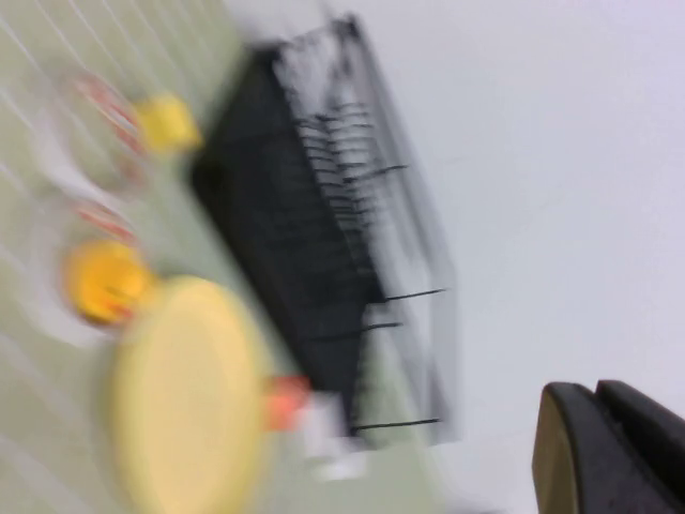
Prompt: What's the straight distance from the point at (507, 307) over to the point at (481, 413) in centimetres?
Response: 25.5 cm

Prompt: Is the point at (507, 307) at a shallower depth than the point at (425, 437)? Return a boolean.
Response: true

Prompt: depth check: the point at (446, 418) vs the point at (542, 160), which is farther
Response: the point at (446, 418)

Prompt: From where this photo was taken, how far away is the point at (440, 181) in centimetres?
Response: 88.0 cm

